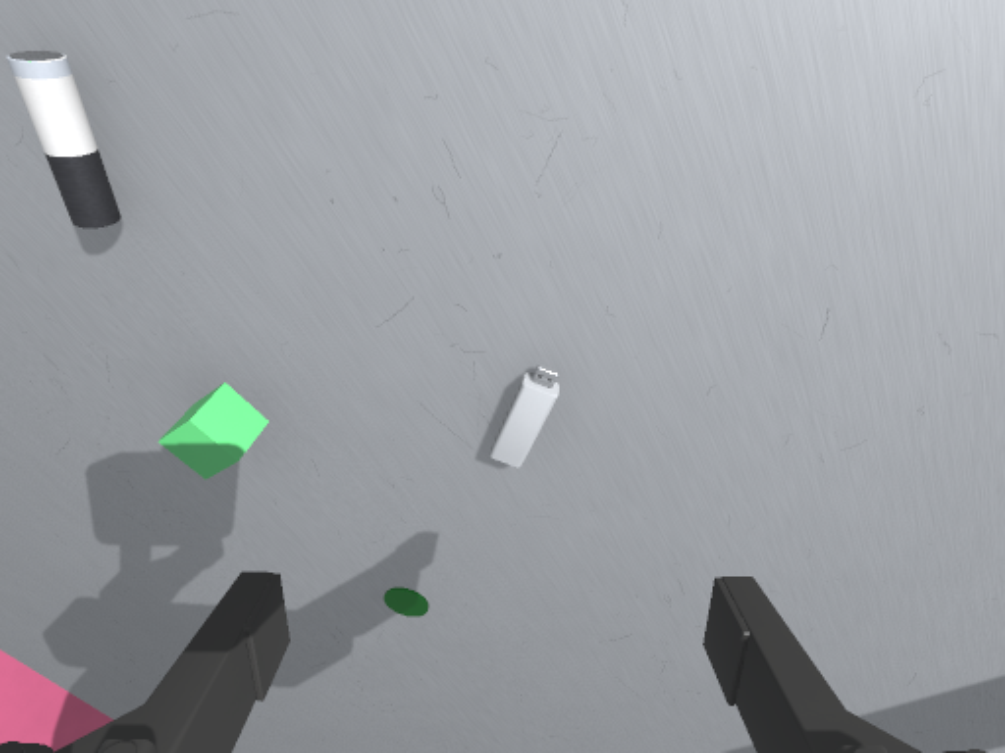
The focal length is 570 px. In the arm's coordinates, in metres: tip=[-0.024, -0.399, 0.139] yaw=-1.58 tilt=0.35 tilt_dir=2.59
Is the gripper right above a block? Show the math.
Block: at (214, 432)
Going straight down, the gripper lands at: (554, 337)
Error right in the picture ~ -0.132 m
Error up in the picture ~ -0.049 m
Picture right, in the arm's axes = (cos(yaw), sin(yaw)) = (cos(-1.58), sin(-1.58)) = (-0.009, -1.000)
Picture up, in the arm's axes = (-sin(yaw), cos(yaw)) = (1.000, -0.009)
Move = error right * picture right + error up * picture up = -0.132 * (-0.009, -1.000) + (-0.049) * (1.000, -0.009) = (-0.048, 0.132) m
Target = tip + move = (-0.024, -0.399) + (-0.048, 0.132) = (-0.072, -0.267) m
Length of the move = sqrt((-0.048)**2 + 0.132**2) = 0.140 m
Lined up (within 0.02 m)? 0.140 >= 0.02, so no
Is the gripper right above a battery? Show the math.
Battery: at (65, 136)
Going straight down, the gripper lands at: (554, 337)
Error right in the picture ~ -0.152 m
Error up in the picture ~ 0.060 m
Picture right, in the arm's axes = (cos(yaw), sin(yaw)) = (cos(-1.58), sin(-1.58)) = (-0.009, -1.000)
Picture up, in the arm's axes = (-sin(yaw), cos(yaw)) = (1.000, -0.009)
Move = error right * picture right + error up * picture up = -0.152 * (-0.009, -1.000) + 0.060 * (1.000, -0.009) = (0.061, 0.151) m
Target = tip + move = (-0.024, -0.399) + (0.061, 0.151) = (0.037, -0.248) m
Length of the move = sqrt(0.061**2 + 0.151**2) = 0.163 m
Lined up (within 0.02 m)? 0.163 >= 0.02, so no
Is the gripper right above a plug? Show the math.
Plug: at (525, 416)
Going straight down, the gripper lands at: (554, 337)
Error right in the picture ~ -0.009 m
Error up in the picture ~ -0.031 m
Picture right, in the arm's axes = (cos(yaw), sin(yaw)) = (cos(-1.58), sin(-1.58)) = (-0.009, -1.000)
Picture up, in the arm's axes = (-sin(yaw), cos(yaw)) = (1.000, -0.009)
Move = error right * picture right + error up * picture up = -0.009 * (-0.009, -1.000) + (-0.031) * (1.000, -0.009) = (-0.031, 0.009) m
Target = tip + move = (-0.024, -0.399) + (-0.031, 0.009) = (-0.055, -0.390) m
Length of the move = sqrt((-0.031)**2 + 0.009**2) = 0.032 m
Lined up (within 0.02 m)? 0.032 >= 0.02, so no
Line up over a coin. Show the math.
Coin: at (407, 602)
Going straight down, the gripper lands at: (554, 337)
Error right in the picture ~ -0.069 m
Error up in the picture ~ -0.185 m
Picture right, in the arm's axes = (cos(yaw), sin(yaw)) = (cos(-1.58), sin(-1.58)) = (-0.009, -1.000)
Picture up, in the arm's axes = (-sin(yaw), cos(yaw)) = (1.000, -0.009)
Move = error right * picture right + error up * picture up = -0.069 * (-0.009, -1.000) + (-0.185) * (1.000, -0.009) = (-0.184, 0.071) m
Target = tip + move = (-0.024, -0.399) + (-0.184, 0.071) = (-0.208, -0.328) m
Length of the move = sqrt((-0.184)**2 + 0.071**2) = 0.197 m
Lined up to begin with (within 0.02 m)? 0.197 >= 0.02, so no
